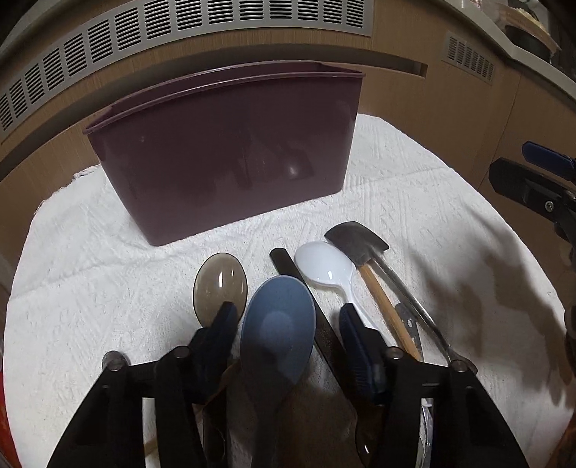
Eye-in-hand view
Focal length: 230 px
far object the blue plastic spoon at pixel <277, 326> vs the tall maroon plastic caddy at pixel <226, 148>:
The tall maroon plastic caddy.
estimated depth of the spot at <138, 298>:
0.13 meters.
the spot at <353, 387> camera range:
0.10 meters.
the spot at <377, 376> z distance from camera:
0.06 meters.
the spot at <226, 349> vs the spot at <319, 297> farther:
The spot at <319, 297>.
